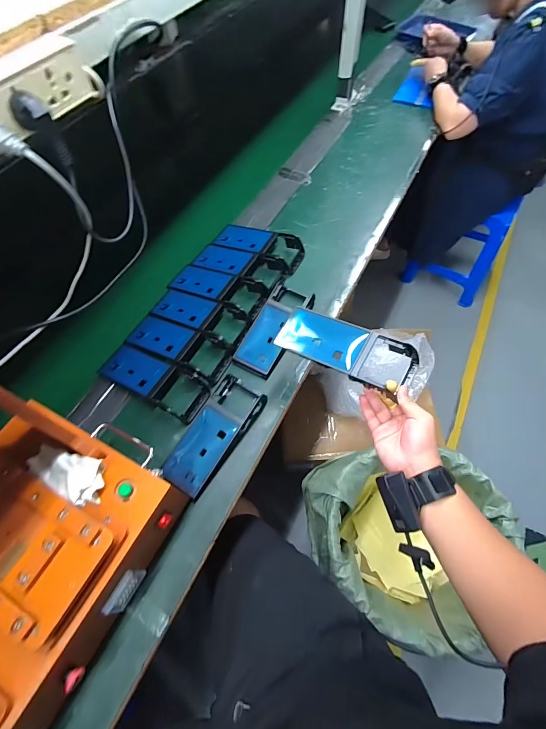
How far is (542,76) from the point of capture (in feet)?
3.172

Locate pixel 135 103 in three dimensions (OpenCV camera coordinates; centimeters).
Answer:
(-58.8, -111.1, 149.2)

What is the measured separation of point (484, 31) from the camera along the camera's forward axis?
4.835 ft

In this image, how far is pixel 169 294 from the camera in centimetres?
75.7

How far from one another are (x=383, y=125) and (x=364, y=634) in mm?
1300

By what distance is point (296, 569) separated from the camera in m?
0.574

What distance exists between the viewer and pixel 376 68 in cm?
132.3

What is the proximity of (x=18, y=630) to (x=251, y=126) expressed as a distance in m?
2.400

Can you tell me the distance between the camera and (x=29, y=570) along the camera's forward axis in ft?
1.246

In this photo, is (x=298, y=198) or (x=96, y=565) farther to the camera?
(x=298, y=198)

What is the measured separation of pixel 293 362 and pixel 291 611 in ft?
1.318

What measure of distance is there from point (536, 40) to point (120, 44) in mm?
1047

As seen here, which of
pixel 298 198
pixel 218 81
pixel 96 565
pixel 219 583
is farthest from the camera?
pixel 218 81

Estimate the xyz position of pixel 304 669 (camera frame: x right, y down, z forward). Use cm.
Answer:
(4.2, 40.9, 47.1)

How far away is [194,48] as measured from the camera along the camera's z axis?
164.8 cm

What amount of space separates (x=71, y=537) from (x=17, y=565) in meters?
0.061

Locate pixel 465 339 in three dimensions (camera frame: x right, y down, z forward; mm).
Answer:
(951, -125, 1732)

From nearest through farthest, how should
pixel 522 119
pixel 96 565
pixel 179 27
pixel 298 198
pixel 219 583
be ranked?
pixel 96 565, pixel 219 583, pixel 298 198, pixel 522 119, pixel 179 27

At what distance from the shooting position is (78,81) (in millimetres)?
406

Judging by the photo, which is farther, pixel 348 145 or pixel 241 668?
pixel 348 145

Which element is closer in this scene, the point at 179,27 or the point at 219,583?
the point at 219,583

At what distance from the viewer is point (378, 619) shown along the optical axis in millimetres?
695

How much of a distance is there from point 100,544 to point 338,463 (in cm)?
61.4
